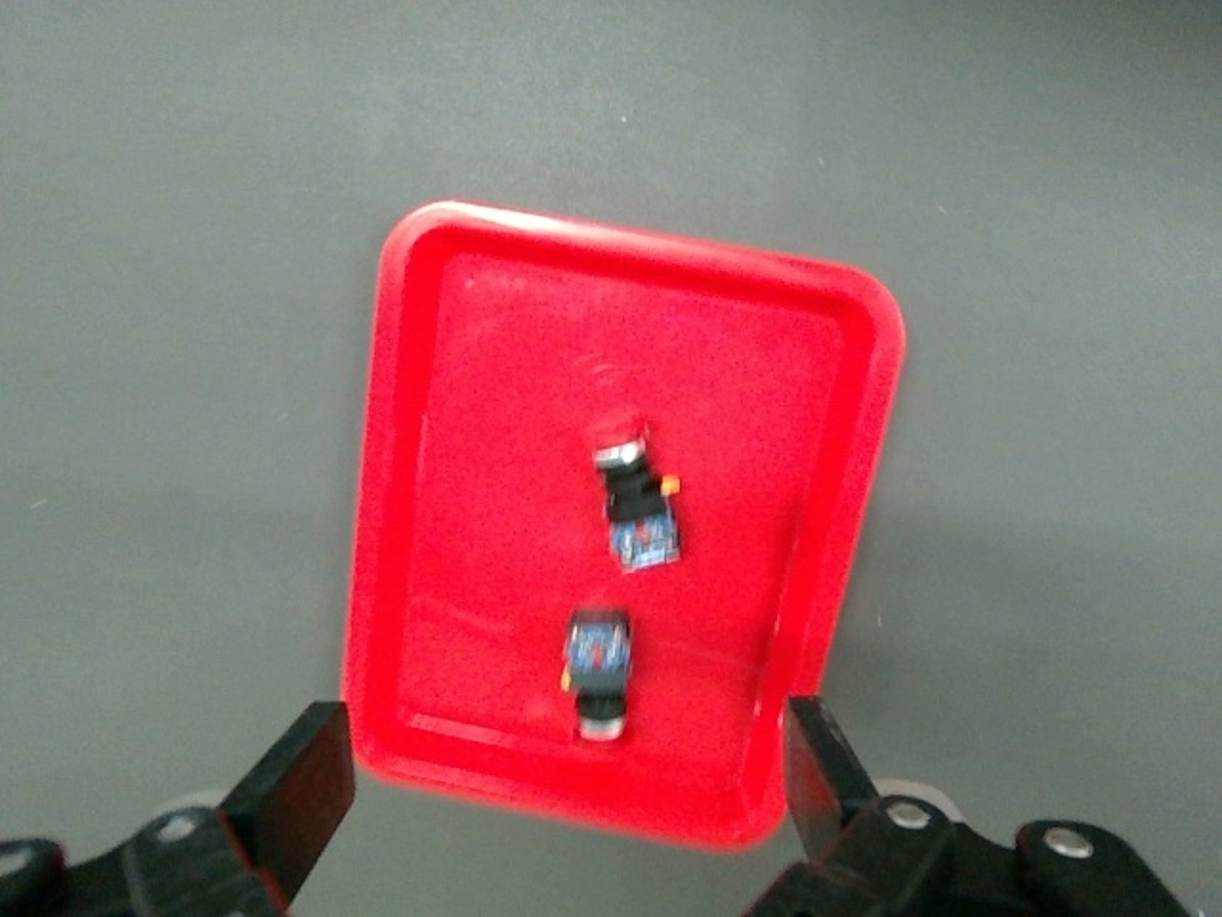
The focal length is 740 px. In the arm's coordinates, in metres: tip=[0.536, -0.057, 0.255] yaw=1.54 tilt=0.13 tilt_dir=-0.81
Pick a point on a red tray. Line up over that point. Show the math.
Red tray: at (497, 478)
Going straight down, the gripper lands at: (638, 505)
Offset right in the picture ≈ -0.082 m
Offset up in the picture ≈ 0.008 m
Picture right, in the arm's axes = (cos(yaw), sin(yaw)) = (cos(1.54), sin(1.54)) = (0.031, 1.000)
Picture up, in the arm's axes = (-sin(yaw), cos(yaw)) = (-1.000, 0.031)
Move = offset right × picture right + offset up × picture up = -0.082 × (0.031, 1.000) + 0.008 × (-1.000, 0.031) = (-0.011, -0.082) m
Goal = tip + move = (0.536, -0.057) + (-0.011, -0.082) = (0.525, -0.139) m
Length of the move = √((-0.011)² + (-0.082)²) = 0.083 m
Lined up already (within 0.02 m)? 0.083 ≥ 0.02, so no
